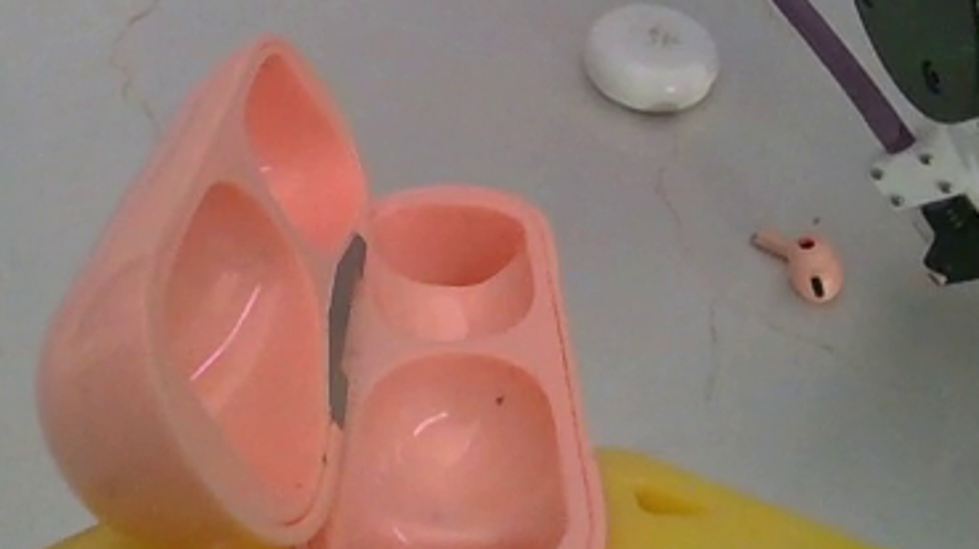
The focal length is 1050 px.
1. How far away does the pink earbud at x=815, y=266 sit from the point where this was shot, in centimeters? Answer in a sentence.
The distance between the lens and the pink earbud at x=815, y=266 is 31.6 centimeters.
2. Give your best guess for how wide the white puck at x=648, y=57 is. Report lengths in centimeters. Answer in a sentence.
The true width of the white puck at x=648, y=57 is 4.8 centimeters.
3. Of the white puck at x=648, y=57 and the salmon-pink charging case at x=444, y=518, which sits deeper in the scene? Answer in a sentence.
Of the white puck at x=648, y=57 and the salmon-pink charging case at x=444, y=518, the one with the larger depth is the white puck.
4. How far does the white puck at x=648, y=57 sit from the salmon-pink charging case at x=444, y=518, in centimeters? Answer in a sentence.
In the real scene, the salmon-pink charging case at x=444, y=518 and the white puck at x=648, y=57 are separated by 31.7 centimeters, point to point.
